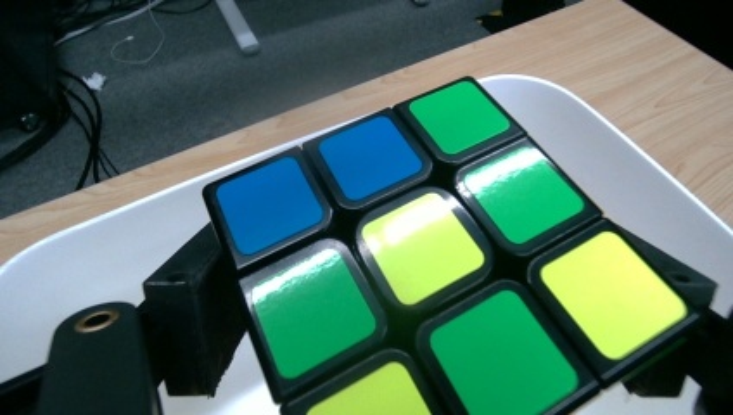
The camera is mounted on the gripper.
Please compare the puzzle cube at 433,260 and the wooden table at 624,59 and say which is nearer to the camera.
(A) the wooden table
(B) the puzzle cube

B

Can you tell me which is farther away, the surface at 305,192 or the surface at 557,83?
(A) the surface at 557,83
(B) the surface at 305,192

A

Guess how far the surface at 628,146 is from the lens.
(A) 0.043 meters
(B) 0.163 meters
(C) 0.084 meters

B

